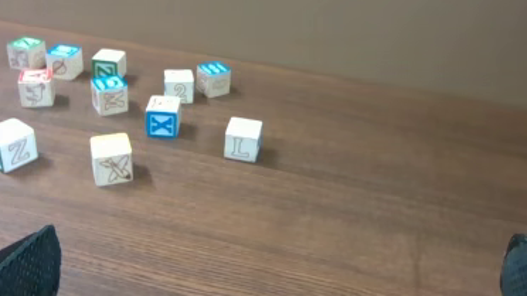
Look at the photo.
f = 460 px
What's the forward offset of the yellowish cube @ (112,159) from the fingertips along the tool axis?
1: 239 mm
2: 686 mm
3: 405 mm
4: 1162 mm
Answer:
1: 239 mm
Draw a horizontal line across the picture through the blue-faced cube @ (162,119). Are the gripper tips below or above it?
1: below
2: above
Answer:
1: below
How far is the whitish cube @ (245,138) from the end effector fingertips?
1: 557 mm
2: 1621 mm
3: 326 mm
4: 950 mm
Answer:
3: 326 mm
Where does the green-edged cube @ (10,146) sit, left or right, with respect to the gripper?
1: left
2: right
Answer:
1: left
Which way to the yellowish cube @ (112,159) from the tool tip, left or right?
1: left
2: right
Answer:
1: left
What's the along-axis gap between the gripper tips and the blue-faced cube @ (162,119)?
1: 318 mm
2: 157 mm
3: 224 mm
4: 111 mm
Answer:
1: 318 mm
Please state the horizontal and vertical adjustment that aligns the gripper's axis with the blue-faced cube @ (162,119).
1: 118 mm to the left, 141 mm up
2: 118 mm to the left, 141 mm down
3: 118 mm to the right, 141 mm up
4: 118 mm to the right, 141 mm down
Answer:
2: 118 mm to the left, 141 mm down
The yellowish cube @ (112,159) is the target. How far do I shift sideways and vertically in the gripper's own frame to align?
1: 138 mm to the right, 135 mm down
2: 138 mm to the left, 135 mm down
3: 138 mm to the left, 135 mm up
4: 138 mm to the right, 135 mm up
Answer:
2: 138 mm to the left, 135 mm down
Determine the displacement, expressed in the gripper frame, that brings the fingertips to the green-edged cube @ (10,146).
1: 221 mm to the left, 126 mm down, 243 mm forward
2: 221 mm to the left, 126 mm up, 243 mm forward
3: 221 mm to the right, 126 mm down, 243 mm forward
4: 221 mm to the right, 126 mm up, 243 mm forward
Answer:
1: 221 mm to the left, 126 mm down, 243 mm forward
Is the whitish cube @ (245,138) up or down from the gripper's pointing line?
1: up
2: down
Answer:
2: down
